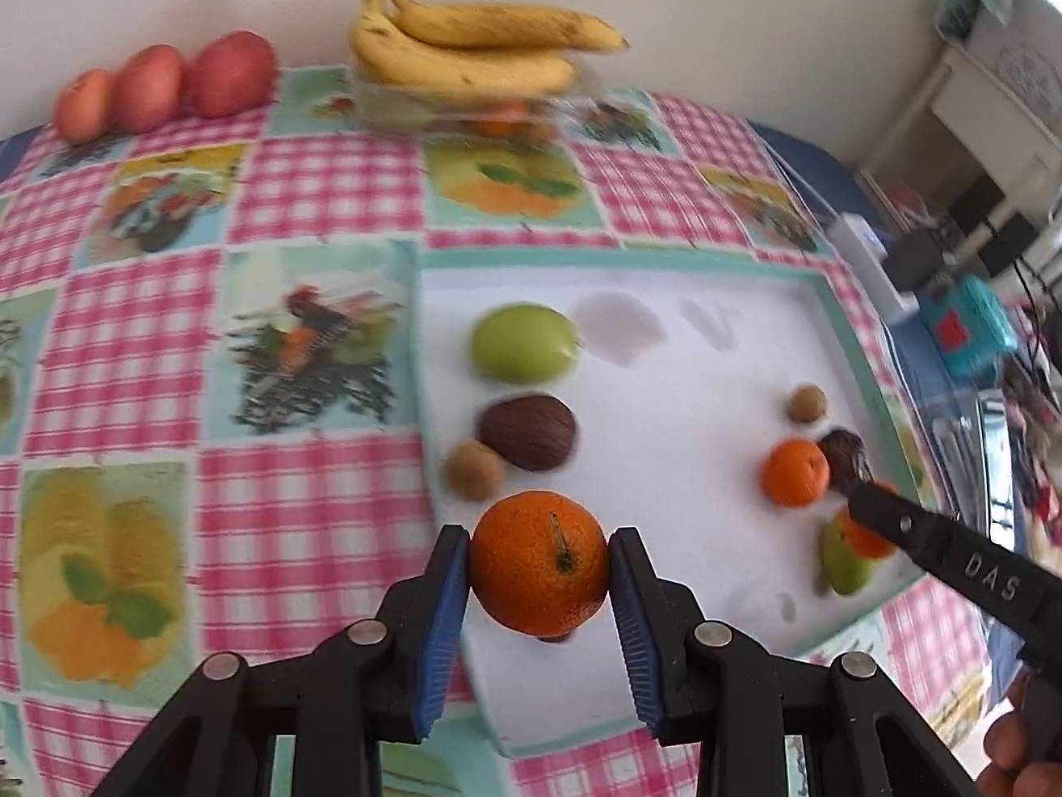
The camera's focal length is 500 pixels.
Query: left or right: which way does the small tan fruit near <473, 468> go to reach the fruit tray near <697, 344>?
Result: right
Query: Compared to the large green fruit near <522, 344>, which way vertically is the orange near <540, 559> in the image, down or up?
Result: down
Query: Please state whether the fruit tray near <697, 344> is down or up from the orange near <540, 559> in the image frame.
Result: up
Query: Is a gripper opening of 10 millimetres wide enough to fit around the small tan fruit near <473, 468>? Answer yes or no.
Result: no
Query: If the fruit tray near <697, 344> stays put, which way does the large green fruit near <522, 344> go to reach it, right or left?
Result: right
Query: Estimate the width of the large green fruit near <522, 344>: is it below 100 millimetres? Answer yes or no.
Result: yes
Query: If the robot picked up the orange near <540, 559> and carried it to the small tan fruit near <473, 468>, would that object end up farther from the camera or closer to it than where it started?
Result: farther
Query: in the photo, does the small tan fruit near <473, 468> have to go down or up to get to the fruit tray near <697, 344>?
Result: up
